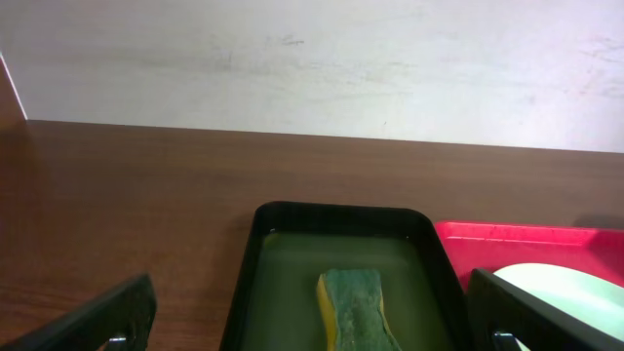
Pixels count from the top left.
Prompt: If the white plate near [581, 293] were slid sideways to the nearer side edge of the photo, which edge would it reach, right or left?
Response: right

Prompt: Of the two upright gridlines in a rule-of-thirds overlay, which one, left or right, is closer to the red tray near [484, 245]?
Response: right

